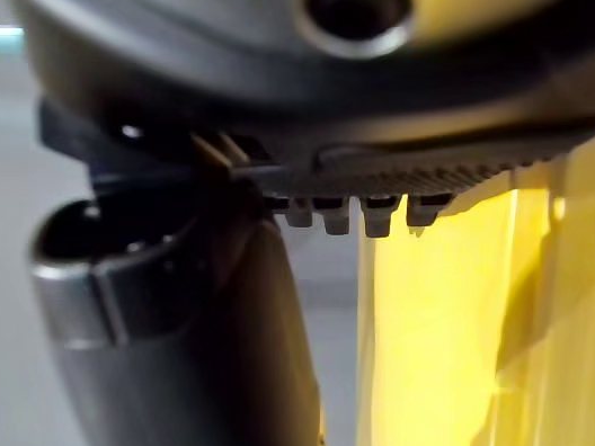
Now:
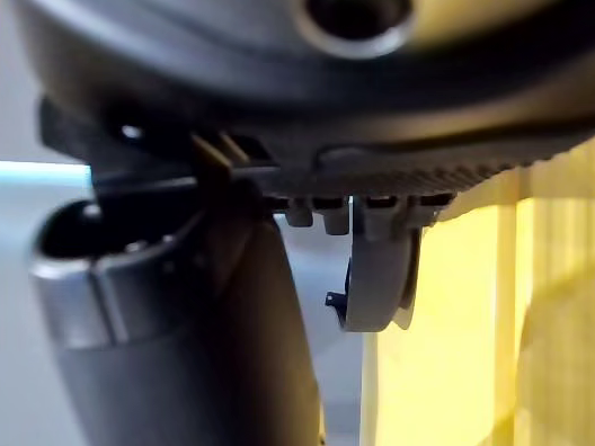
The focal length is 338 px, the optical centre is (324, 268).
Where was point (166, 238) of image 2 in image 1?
on the gripper
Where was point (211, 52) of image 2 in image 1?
moved
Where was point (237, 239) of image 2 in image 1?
on the gripper
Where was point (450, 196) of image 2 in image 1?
on the gripper
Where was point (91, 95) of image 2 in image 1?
on the gripper
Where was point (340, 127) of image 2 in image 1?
on the gripper
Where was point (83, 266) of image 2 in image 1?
on the gripper
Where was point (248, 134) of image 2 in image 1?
on the gripper
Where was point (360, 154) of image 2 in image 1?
on the gripper
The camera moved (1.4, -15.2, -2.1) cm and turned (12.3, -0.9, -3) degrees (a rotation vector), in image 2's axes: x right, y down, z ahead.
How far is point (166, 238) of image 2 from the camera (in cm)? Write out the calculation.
Match in image 1: it moves with the camera, so can't triangulate
Estimated depth: about 4.5 cm
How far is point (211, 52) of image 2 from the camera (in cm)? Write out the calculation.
Match in image 1: it moved, so can't triangulate
Estimated depth: about 4.5 cm
